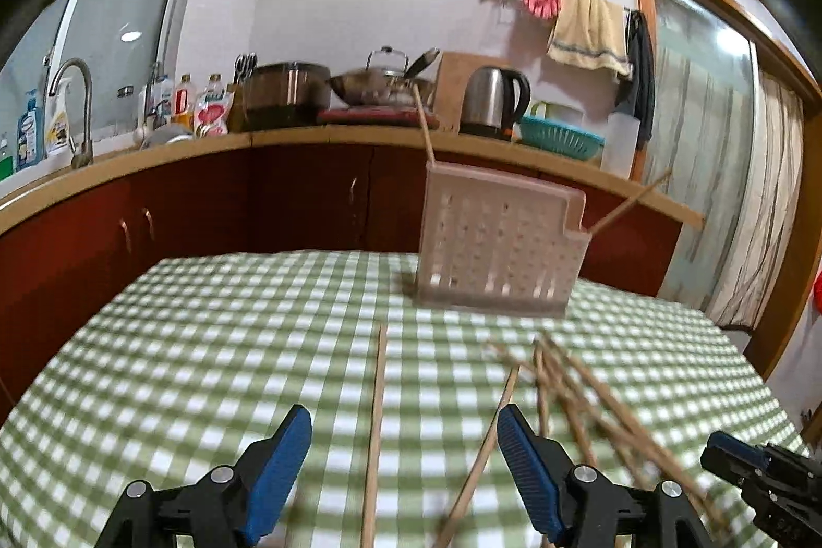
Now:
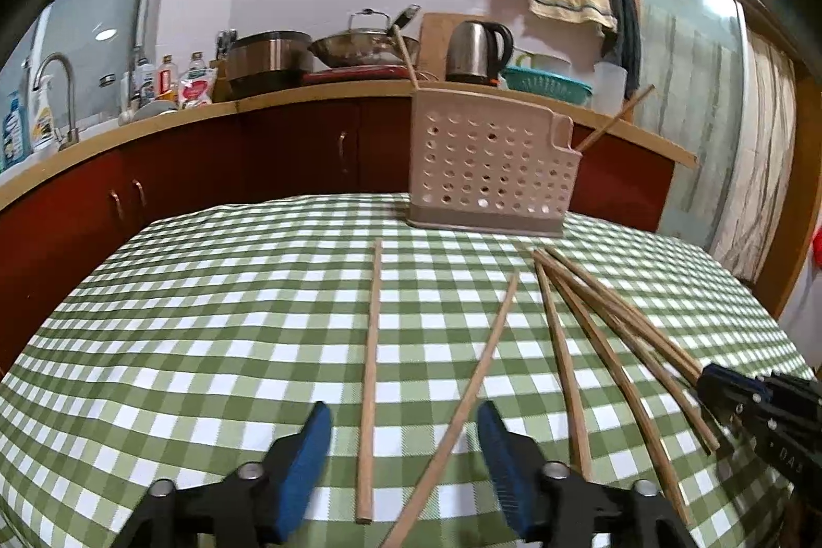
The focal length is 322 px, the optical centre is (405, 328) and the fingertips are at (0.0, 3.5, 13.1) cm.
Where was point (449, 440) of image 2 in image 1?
out of view
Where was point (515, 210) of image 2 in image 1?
[520, 294]
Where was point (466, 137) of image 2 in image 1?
[478, 220]
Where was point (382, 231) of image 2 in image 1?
[388, 312]
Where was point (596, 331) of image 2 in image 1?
[584, 434]
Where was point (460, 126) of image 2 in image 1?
[473, 208]
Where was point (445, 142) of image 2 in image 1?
[457, 224]
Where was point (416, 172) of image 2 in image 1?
[426, 253]
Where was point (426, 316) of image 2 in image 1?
[426, 418]
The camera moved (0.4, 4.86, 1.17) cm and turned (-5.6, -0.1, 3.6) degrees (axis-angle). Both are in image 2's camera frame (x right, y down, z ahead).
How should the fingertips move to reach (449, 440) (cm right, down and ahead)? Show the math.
Same point in image 1: out of view, so can't triangulate
Depth ≈ 13.3 cm
Right of the camera ≈ 1.9 cm
Down from the camera ≈ 4.9 cm
From the fingertips = (right, down, depth) − fingertips = (1.9, 4.9, 13.3) − (0.0, 3.5, 13.1) = (1.9, 1.4, 0.2) cm
Between the fingers? maybe
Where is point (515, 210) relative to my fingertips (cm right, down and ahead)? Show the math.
Same point in image 1: (520, 294)
Lens distortion: too large to triangulate
Depth ≈ 31.0 cm
Right of the camera ≈ 11.6 cm
Down from the camera ≈ -12.4 cm
From the fingertips = (right, down, depth) − fingertips = (11.6, -12.4, 31.0) − (0.0, 3.5, 13.1) = (11.6, -15.9, 17.9) cm
Between the fingers? no
